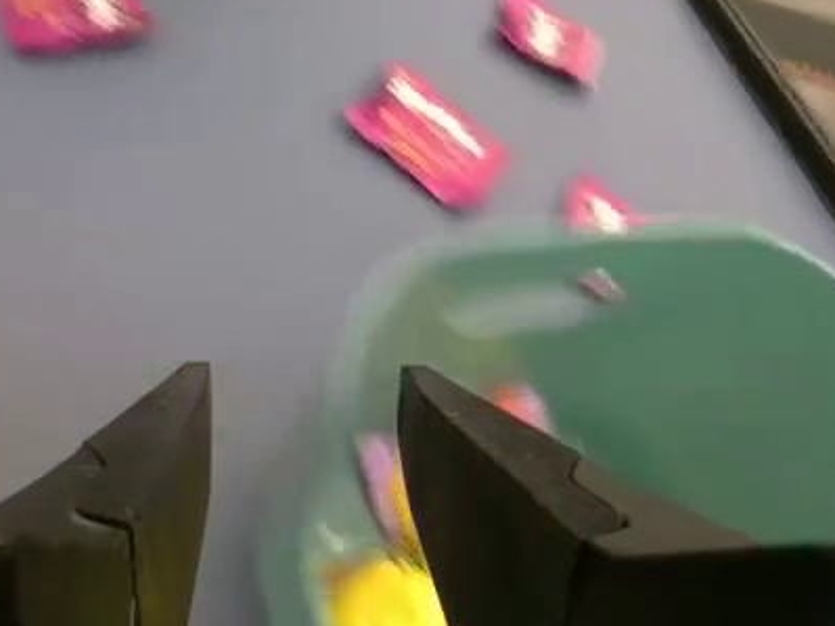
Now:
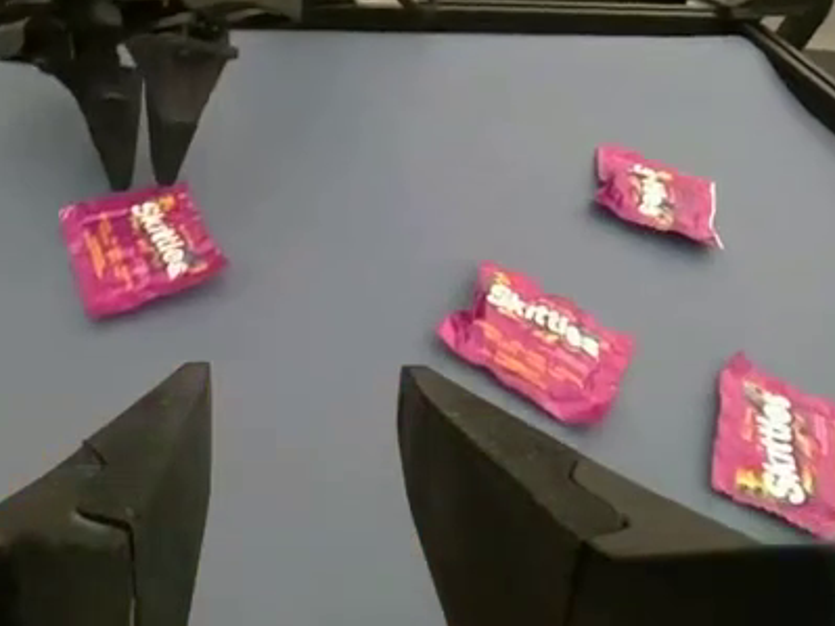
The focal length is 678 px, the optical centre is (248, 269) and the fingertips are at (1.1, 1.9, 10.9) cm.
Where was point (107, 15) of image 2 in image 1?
out of view
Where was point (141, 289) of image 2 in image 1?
[66, 34]
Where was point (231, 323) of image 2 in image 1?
[155, 80]
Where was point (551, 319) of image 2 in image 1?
[443, 119]
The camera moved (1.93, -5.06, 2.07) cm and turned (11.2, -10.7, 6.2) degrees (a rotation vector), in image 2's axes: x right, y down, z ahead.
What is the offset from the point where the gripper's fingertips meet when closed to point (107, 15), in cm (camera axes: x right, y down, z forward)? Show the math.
In image 1: out of view, so can't triangulate
Estimated depth ≈ 32.3 cm
Right of the camera = (x − centre x) × depth / focal length = (107 − 248) × 32.3 / 678 = -6.7 cm
Down from the camera = (y − centre y) × depth / focal length = (15 − 269) × 32.3 / 678 = -12.1 cm
Offset = (right, down, depth) − fingertips = (-6.7, -12.1, 32.3) − (1.1, 1.9, 10.9) = (-7.8, -14.0, 21.4) cm
Between the fingers? no
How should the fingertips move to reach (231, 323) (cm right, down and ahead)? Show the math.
In image 1: (155, 80)
Lens distortion: small
Without the rotation = (155, 80) rotated by (-11.2, 10.7, -6.2) degrees = (271, 222)
Parallax in y = 222 − 323 = -101 px
Pixels from centre = 222 − 269 = -47 px
Depth = (focal length × move down − pixels from centre × move ahead) / parallax = (678 × (-5.06) − (-47) × 2.07) / (-101) = (-3430.68 − (-97.29)) / (-101) = -3333.39 / (-101) = 33.0 cm
Right of the camera = (x − centre x) × depth / focal length = (231 − 248) × 33.0 / 678 = -0.8 cm
Down from the camera = (y − centre y) × depth / focal length = (323 − 269) × 33.0 / 678 = 2.6 cm
Offset = (right, down, depth) − fingertips = (-0.8, 2.6, 33.0) − (1.1, 1.9, 10.9) = (-1.9, 0.7, 22.1) cm
Between the fingers? no
